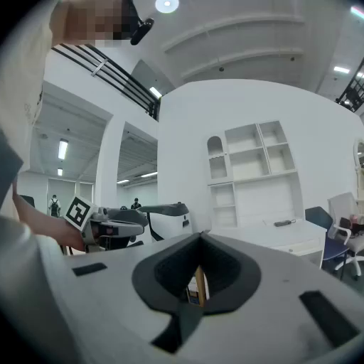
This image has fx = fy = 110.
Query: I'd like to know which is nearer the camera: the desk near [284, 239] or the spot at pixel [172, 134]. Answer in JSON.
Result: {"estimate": "desk near [284, 239]"}
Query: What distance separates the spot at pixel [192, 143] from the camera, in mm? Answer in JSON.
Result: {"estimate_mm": 1681}
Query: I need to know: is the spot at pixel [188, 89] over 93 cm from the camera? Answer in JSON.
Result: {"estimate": true}
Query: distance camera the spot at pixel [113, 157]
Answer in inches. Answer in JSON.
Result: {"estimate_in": 53.3}
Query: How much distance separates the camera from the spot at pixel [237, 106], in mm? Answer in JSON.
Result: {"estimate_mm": 1311}
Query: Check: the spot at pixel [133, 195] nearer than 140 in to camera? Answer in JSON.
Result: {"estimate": false}
